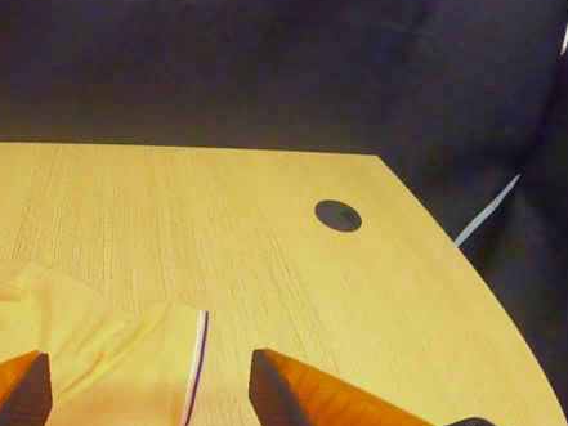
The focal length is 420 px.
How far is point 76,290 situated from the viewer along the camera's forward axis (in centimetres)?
26.7

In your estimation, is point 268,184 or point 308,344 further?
point 268,184

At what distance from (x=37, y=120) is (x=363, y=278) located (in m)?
0.41

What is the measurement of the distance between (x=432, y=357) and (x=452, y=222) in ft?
1.37

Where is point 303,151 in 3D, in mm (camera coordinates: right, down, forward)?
(28, -94, 559)

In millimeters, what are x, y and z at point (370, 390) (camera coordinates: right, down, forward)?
(68, 137, 260)

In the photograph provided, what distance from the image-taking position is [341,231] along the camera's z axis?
1.361 feet

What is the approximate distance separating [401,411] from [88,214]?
13.09 inches

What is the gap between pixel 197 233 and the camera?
0.36 meters

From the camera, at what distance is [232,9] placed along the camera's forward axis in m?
0.40

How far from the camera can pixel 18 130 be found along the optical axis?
0.41 metres

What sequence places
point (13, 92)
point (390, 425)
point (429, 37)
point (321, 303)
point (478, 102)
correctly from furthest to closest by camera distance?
point (478, 102), point (429, 37), point (13, 92), point (321, 303), point (390, 425)

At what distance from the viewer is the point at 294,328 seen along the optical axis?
293 millimetres

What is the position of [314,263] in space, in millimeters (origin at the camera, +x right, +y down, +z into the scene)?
(29, 50, 364)

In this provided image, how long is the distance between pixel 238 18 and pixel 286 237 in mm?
273

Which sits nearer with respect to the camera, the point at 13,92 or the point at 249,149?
the point at 13,92

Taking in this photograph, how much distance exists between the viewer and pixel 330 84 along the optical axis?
0.50 m

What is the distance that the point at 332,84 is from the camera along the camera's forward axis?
50.1cm

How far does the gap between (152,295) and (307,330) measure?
4.65 inches

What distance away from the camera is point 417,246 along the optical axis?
0.42m

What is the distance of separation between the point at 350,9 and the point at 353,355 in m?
0.41

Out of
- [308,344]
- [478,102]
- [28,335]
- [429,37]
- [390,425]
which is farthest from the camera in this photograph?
[478,102]

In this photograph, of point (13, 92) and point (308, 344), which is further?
point (13, 92)
